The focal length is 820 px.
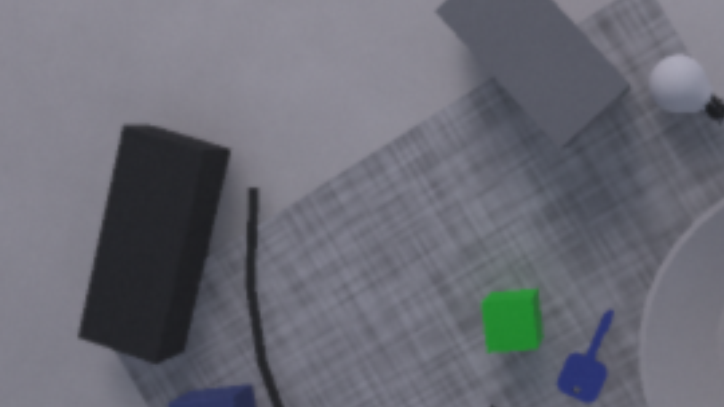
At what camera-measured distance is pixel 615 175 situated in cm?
39.3

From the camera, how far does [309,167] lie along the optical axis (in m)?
0.449

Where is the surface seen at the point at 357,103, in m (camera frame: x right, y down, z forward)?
(0.000, -0.053, 0.437)

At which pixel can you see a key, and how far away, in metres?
(585,368), 0.403 metres

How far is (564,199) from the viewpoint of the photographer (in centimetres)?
40.3

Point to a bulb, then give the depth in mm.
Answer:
(685, 89), 355 mm

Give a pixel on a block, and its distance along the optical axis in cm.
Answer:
(513, 319), 39.1 cm

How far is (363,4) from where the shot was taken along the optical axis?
0.432 metres

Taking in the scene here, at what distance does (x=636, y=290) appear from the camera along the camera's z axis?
1.293ft

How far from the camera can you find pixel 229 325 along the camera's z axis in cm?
47.0

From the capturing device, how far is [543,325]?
1.350 feet

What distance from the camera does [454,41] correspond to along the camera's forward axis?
41.8cm

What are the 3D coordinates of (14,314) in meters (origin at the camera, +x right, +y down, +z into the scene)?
(-0.196, 0.065, 0.517)
